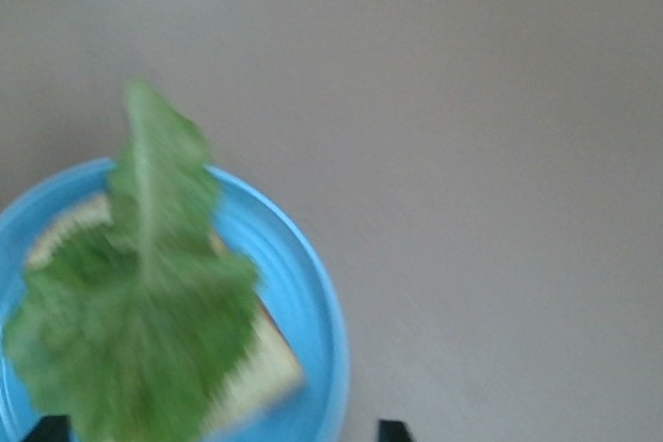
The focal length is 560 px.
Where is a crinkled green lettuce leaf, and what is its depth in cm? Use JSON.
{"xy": [138, 332], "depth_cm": 26.1}
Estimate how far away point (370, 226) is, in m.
0.304
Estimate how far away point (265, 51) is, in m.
0.320
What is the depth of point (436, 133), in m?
0.311
